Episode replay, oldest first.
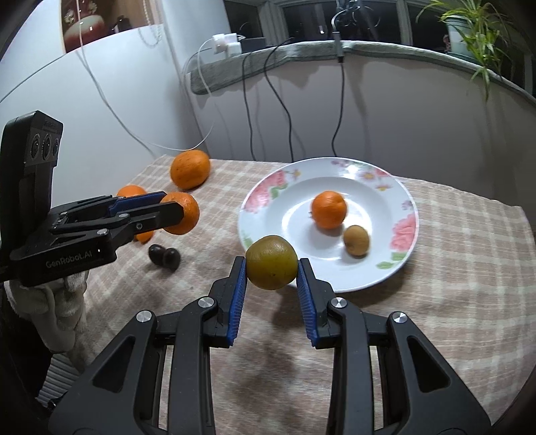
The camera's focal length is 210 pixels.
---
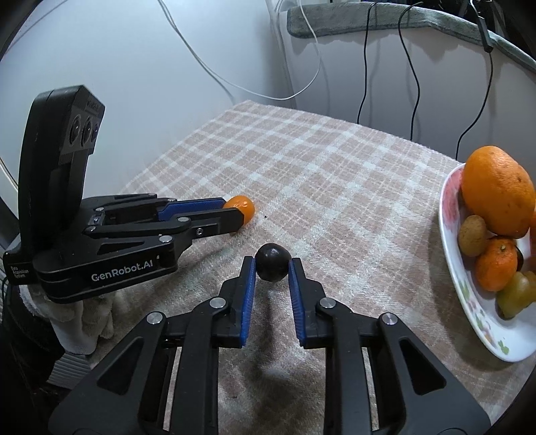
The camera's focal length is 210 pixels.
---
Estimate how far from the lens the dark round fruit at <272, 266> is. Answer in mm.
about 121 millimetres

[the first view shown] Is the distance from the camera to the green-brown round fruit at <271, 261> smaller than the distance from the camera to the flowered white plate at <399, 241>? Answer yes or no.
yes

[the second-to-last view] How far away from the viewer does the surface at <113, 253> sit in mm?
about 88 millimetres

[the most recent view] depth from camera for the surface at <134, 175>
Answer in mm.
about 305 millimetres

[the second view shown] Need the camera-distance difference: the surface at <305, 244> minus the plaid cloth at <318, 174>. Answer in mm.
about -45 millimetres

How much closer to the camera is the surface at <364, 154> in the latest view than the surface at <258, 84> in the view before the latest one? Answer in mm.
217 millimetres

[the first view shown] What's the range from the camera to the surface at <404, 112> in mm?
about 312 millimetres

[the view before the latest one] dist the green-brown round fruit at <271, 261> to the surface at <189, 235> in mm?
about 170 millimetres

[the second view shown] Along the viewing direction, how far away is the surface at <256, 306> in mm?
about 128 millimetres

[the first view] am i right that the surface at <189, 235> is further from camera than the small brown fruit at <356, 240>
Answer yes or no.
yes

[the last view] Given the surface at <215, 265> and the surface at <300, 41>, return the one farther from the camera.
the surface at <300, 41>

